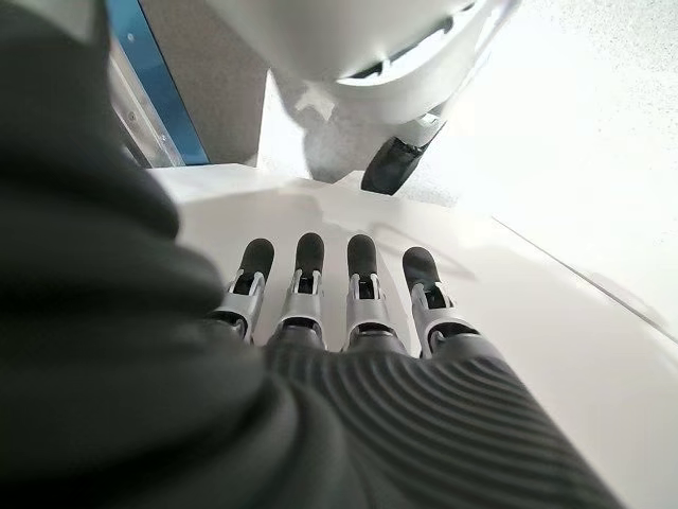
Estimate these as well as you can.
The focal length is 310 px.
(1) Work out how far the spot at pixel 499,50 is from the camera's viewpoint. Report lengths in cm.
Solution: Approx. 49.3 centimetres
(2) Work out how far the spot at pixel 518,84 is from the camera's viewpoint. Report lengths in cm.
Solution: Approx. 49.9 centimetres
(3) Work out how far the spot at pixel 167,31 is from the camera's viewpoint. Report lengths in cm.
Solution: Approx. 55.7 centimetres
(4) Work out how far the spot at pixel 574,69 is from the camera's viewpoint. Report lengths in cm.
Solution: Approx. 47.3 centimetres
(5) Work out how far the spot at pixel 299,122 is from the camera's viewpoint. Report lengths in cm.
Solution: Approx. 56.5 centimetres
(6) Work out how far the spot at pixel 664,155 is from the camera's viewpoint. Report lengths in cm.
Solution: Approx. 47.0 centimetres
